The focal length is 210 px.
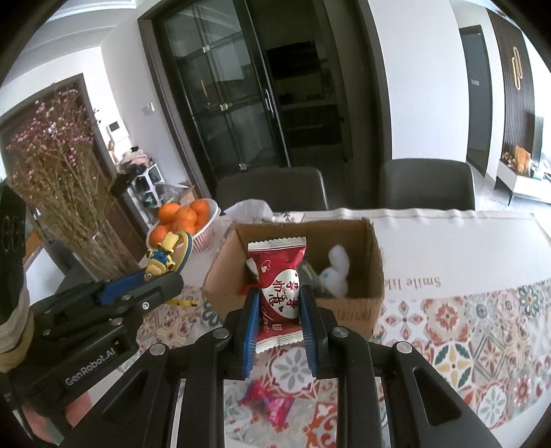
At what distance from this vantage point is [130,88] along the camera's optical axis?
113.1cm

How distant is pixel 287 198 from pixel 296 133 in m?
2.803

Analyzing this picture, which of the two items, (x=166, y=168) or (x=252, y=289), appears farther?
(x=166, y=168)

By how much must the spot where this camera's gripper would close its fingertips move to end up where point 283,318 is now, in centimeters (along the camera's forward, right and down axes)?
(-2.0, 0.1, 0.8)

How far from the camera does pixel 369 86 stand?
106.6 centimetres

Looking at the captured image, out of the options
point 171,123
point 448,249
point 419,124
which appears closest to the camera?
point 448,249

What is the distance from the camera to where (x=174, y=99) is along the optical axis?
1.281 meters

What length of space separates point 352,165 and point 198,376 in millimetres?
1720

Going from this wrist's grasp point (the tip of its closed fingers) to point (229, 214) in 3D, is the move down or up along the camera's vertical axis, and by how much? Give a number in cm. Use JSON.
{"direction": "up", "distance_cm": 9.4}

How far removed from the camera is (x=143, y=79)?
1082 millimetres

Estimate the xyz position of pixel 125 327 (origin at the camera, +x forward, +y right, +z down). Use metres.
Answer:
(0.073, -0.072, 0.042)

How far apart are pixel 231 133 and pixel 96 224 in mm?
1369

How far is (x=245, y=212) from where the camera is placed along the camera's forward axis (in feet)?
1.717

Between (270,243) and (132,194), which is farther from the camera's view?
(132,194)

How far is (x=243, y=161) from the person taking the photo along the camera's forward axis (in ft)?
5.246

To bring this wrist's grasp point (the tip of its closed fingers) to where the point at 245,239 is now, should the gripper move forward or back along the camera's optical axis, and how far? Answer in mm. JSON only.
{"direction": "forward", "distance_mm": 256}

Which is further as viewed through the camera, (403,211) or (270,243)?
(403,211)

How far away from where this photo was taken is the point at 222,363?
0.068m

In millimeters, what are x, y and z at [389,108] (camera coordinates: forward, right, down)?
(960, 653, -762)

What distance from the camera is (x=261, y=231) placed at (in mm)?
366

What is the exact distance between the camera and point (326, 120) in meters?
2.743

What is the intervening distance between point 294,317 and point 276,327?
11mm

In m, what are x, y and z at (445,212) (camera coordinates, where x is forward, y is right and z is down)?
(0.476, 0.484, -0.073)

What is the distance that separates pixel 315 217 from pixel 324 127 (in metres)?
2.800

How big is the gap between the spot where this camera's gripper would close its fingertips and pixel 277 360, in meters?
0.253

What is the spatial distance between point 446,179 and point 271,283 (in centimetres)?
69.7

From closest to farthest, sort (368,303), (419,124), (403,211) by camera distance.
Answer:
1. (368,303)
2. (403,211)
3. (419,124)
